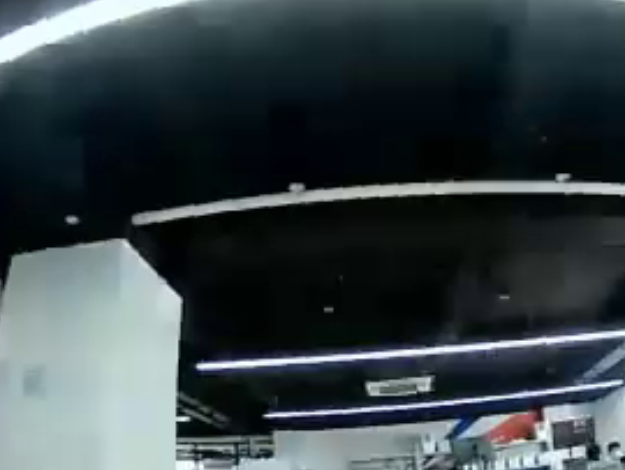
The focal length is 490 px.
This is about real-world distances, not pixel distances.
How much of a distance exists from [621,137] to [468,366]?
9.413 ft

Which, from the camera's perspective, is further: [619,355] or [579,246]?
[619,355]

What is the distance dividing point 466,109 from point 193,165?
5.017 feet

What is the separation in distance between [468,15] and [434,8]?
15.6cm

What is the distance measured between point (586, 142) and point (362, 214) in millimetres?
1434

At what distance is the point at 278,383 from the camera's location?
4.688 meters

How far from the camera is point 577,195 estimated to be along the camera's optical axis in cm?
278.9

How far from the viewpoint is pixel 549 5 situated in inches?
70.49

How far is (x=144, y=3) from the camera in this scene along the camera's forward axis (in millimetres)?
1785

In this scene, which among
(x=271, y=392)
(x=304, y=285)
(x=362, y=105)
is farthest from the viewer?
(x=271, y=392)

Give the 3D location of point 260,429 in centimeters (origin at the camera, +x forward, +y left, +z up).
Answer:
(493.2, 62.0, -202.7)

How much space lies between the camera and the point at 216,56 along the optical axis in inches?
84.97

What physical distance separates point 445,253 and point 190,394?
2.847 metres

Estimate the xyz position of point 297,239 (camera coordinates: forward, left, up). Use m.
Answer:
(3.281, 0.101, -0.029)

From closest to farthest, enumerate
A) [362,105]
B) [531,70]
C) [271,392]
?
[531,70] < [362,105] < [271,392]

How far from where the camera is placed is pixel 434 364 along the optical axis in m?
4.535

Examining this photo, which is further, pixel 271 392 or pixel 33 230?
pixel 271 392

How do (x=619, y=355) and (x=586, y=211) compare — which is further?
(x=619, y=355)

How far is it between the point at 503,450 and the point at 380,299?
1908 millimetres

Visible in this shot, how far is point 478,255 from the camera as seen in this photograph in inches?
133.13

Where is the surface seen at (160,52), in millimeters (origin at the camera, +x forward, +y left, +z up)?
(2114, 740, 861)

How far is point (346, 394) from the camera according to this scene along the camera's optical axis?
4639 mm

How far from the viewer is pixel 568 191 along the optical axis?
274.1 centimetres
